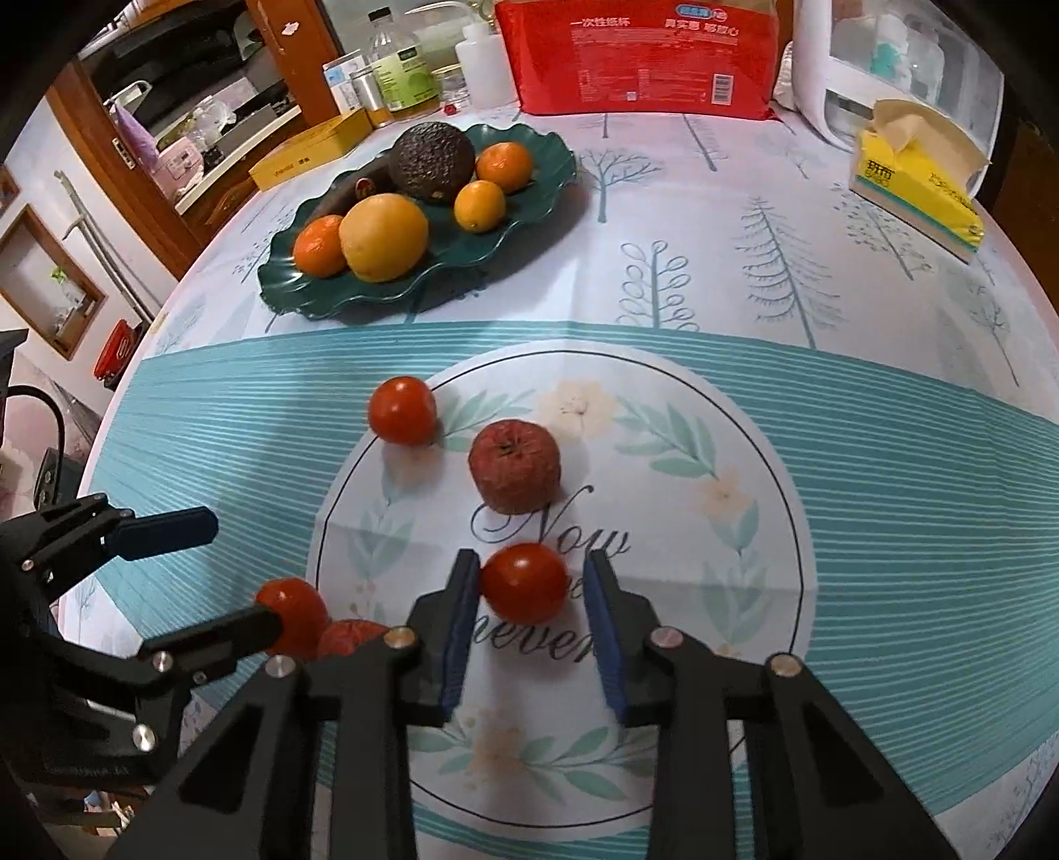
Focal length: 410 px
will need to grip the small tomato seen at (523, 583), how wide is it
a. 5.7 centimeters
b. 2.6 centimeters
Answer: b.
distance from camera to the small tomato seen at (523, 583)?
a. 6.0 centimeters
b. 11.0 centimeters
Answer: b.
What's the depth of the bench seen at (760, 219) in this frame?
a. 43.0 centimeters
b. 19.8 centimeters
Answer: b.
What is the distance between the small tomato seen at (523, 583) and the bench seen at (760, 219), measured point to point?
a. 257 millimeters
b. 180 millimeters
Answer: a.
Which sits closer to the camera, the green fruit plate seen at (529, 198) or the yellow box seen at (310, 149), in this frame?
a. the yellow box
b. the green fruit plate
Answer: b.
